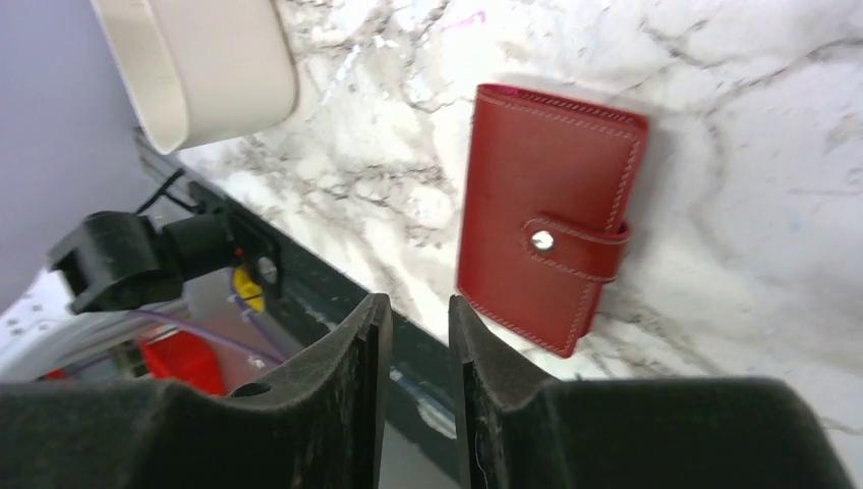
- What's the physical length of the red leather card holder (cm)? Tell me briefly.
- Around 10.8 centimetres long.
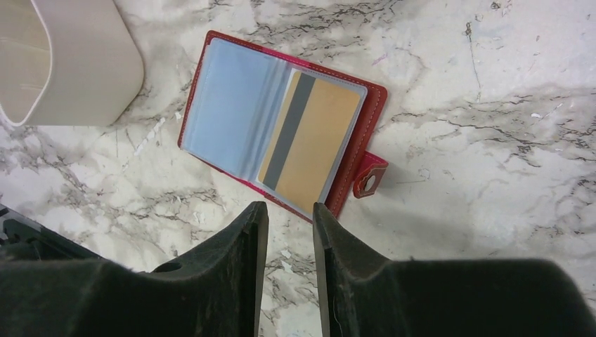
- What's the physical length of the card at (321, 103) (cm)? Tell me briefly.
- Around 8.7 centimetres long.
